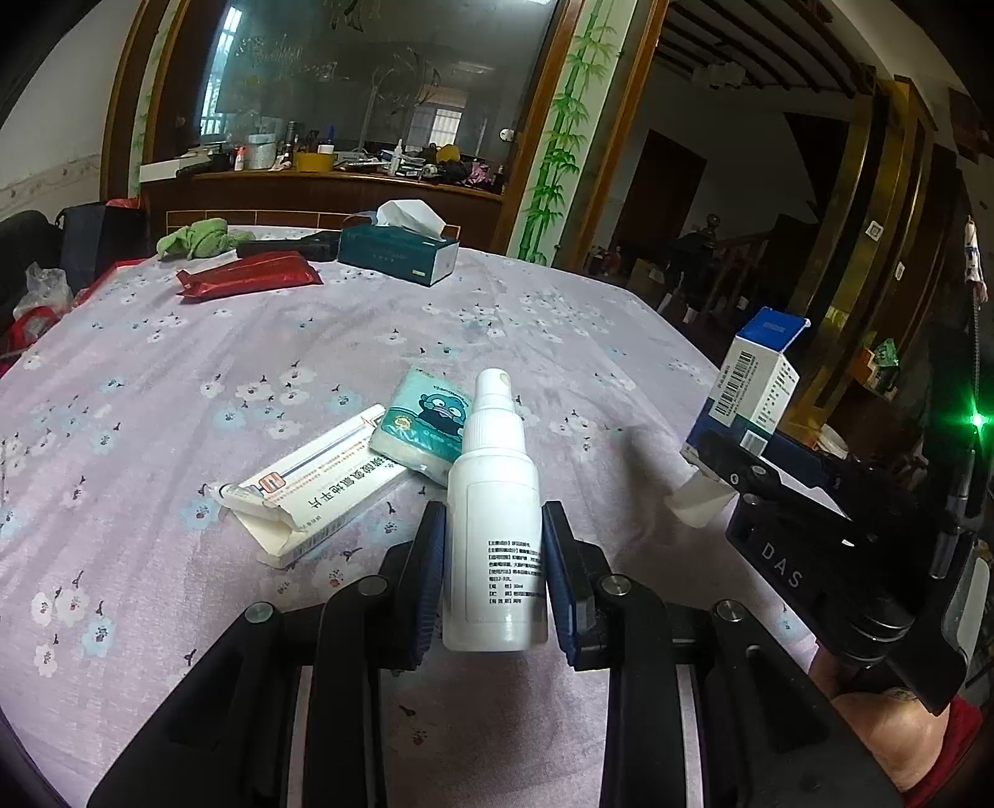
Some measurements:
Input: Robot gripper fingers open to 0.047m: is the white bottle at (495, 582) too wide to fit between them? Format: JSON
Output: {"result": false}
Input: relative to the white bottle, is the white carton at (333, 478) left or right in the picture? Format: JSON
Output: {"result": "left"}
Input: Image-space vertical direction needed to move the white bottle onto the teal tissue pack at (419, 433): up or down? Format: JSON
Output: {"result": "up"}
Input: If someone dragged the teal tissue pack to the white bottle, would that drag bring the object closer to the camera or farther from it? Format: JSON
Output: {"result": "closer"}
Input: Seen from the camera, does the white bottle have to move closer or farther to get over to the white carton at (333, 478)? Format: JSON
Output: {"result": "farther"}
